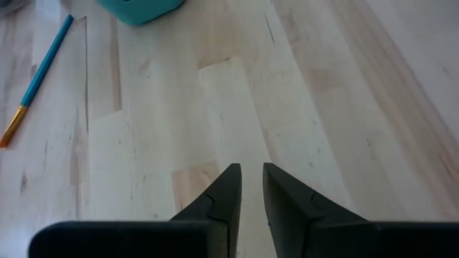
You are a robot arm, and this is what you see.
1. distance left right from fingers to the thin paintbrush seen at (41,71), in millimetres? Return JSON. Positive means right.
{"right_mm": -247}
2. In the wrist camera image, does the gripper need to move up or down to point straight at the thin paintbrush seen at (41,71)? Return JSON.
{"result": "up"}
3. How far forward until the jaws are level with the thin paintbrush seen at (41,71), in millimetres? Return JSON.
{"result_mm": 196}
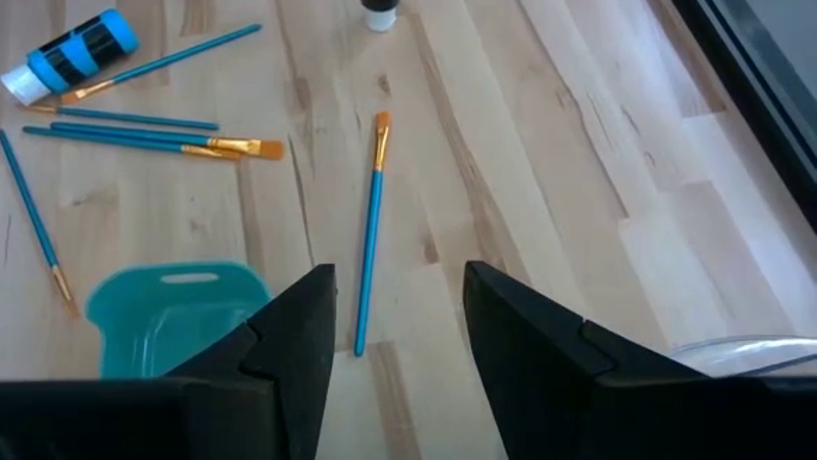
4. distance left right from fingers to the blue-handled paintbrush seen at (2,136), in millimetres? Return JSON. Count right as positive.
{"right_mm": -296}
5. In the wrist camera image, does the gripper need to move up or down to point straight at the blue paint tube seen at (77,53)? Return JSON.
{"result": "up"}
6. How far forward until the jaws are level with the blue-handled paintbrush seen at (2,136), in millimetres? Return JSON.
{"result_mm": 254}
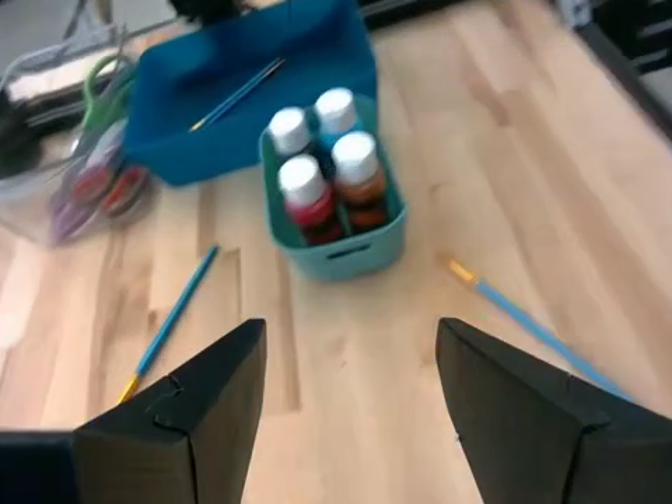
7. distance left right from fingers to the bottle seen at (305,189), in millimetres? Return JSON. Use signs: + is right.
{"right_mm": -15}
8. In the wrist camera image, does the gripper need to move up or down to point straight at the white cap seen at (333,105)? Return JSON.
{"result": "up"}
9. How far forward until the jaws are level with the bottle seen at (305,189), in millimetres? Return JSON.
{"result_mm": 199}
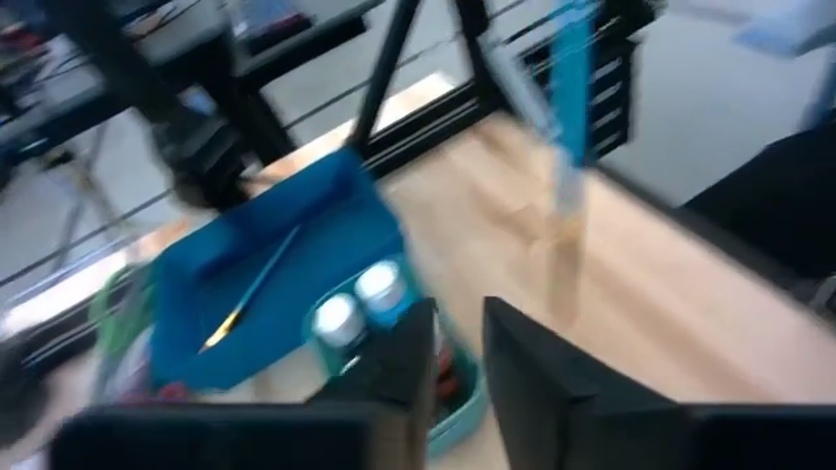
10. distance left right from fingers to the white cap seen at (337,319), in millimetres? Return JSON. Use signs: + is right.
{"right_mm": -69}
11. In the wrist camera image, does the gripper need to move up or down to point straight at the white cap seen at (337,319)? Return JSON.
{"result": "down"}
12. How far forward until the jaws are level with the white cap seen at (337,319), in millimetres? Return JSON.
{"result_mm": 158}
